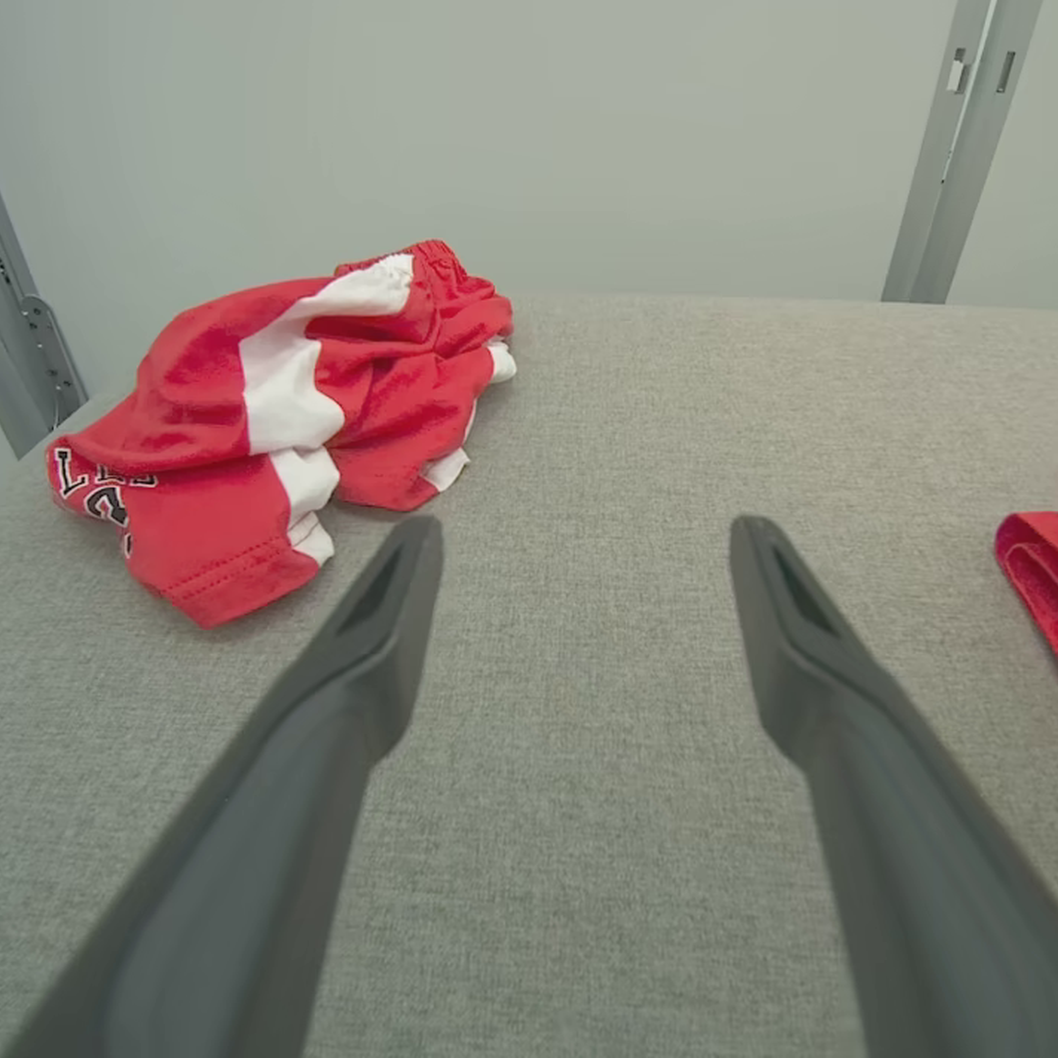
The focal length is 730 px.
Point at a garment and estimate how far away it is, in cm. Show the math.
Pixel: (311, 379)
Endpoints: (217, 301), (350, 501)
Apparent size = sqrt((350 - 217)^2 + (501 - 301)^2) = 240 px
Actual size ≈ 9.4 cm
Distance from the camera = focal length * actual size / apparent size = 730 * 9.4 / 240 = 28.6 cm
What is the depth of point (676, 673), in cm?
23.1
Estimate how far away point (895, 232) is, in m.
0.754
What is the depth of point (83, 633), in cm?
24.7
